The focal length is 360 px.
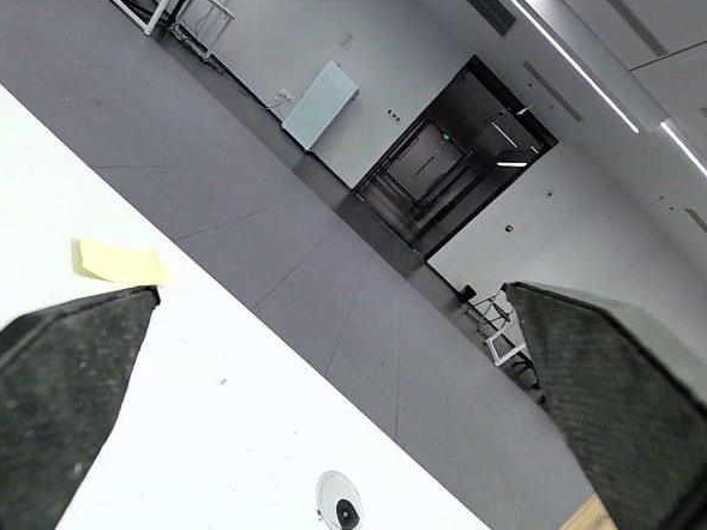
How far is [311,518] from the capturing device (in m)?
0.30

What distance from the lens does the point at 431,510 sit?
1.351 ft

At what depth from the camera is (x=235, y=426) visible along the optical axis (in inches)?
12.24

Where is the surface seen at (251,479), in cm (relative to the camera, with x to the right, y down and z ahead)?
(-8.2, 17.3, 28.6)

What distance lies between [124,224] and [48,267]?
0.11 m

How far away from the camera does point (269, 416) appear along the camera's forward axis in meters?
0.34

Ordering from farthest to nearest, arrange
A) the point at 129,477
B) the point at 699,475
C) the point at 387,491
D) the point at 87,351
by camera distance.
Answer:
the point at 387,491, the point at 129,477, the point at 87,351, the point at 699,475

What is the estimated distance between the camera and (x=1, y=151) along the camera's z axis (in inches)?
13.61

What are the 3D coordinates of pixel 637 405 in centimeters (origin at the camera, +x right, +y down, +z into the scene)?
(4.3, 2.1, 5.5)

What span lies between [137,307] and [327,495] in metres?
0.31

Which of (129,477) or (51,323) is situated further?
(129,477)

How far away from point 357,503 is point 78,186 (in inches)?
16.95

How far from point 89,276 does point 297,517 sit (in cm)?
27.1

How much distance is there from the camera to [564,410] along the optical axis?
7.3 cm

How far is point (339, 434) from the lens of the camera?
0.39m

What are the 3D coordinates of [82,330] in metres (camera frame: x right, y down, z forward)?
(-0.052, 0.013, 0.069)

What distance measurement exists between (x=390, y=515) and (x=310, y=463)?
4.21 inches

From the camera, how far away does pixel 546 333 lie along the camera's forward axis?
79 millimetres

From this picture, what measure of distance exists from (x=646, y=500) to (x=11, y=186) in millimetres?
457

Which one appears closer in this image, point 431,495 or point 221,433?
point 221,433

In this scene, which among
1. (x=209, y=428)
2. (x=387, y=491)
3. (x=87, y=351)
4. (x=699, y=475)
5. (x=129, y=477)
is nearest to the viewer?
(x=699, y=475)

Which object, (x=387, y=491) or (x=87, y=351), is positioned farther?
(x=387, y=491)

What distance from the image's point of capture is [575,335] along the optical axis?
0.07 meters
